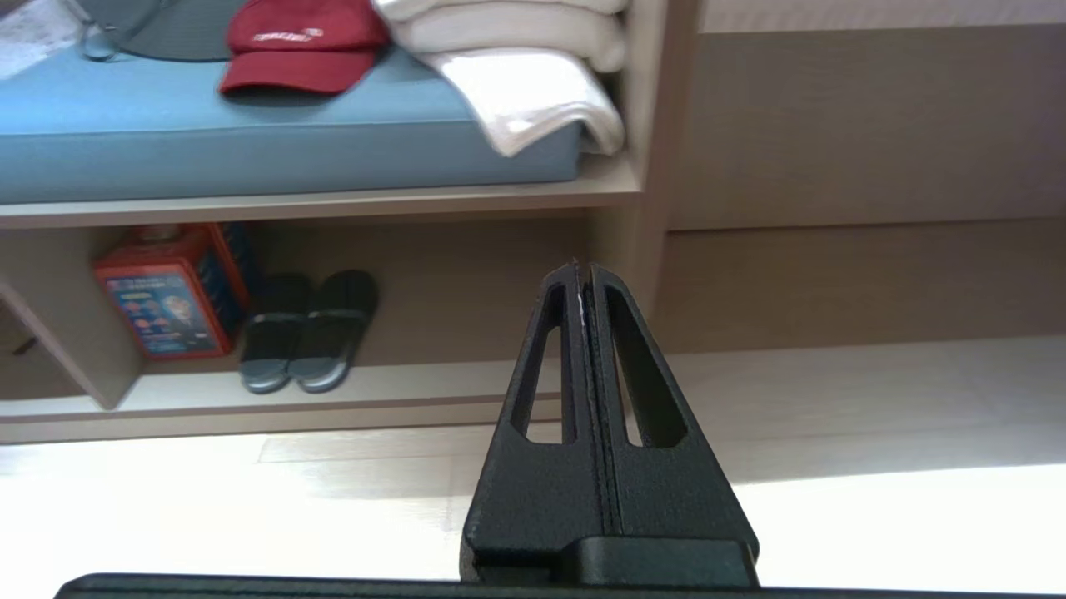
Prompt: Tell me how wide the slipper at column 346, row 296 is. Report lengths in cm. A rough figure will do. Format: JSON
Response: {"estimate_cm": 10}

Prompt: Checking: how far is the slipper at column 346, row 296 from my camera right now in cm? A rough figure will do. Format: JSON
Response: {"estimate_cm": 97}

